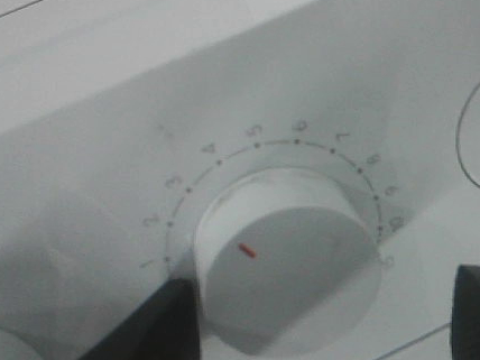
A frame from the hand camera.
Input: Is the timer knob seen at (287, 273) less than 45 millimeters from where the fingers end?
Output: Yes
